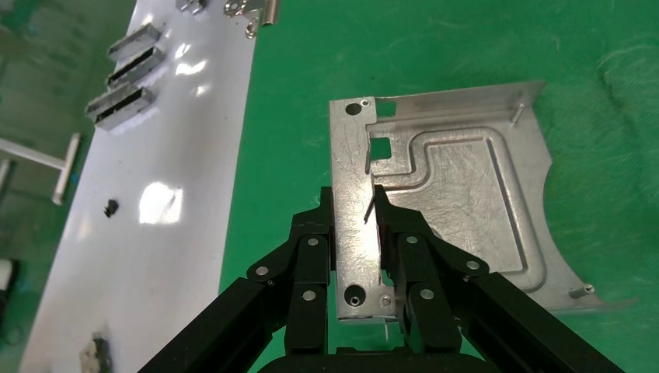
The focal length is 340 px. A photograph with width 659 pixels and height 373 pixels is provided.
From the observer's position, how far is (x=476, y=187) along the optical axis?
184 mm

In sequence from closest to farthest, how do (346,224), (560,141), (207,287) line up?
(346,224) < (560,141) < (207,287)

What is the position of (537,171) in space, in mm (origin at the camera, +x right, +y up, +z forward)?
(110, 10, 178)

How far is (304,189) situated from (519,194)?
132 mm

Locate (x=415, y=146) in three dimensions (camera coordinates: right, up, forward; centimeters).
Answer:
(5.0, 2.6, 20.1)

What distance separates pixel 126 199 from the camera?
0.51 meters

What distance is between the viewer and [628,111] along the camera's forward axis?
0.17 metres

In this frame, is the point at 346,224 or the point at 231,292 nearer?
the point at 231,292

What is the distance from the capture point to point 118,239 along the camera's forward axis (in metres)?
0.49

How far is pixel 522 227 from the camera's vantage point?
17.0 centimetres

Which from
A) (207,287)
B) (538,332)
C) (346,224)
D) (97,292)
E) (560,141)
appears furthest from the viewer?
(97,292)

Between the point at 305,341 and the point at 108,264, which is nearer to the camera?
the point at 305,341

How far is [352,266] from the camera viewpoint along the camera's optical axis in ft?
0.45

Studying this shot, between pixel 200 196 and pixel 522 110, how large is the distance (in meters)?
0.38

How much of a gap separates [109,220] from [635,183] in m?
0.60

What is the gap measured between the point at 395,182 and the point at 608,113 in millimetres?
115

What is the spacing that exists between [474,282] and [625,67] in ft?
0.54

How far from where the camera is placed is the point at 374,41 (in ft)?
0.84

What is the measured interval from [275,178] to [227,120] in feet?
0.87

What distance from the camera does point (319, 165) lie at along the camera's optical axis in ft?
0.78

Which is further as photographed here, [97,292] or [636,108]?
[97,292]

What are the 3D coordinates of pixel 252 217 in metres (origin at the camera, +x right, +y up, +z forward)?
(-0.056, -0.020, 0.246)

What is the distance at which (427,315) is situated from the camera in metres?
0.09
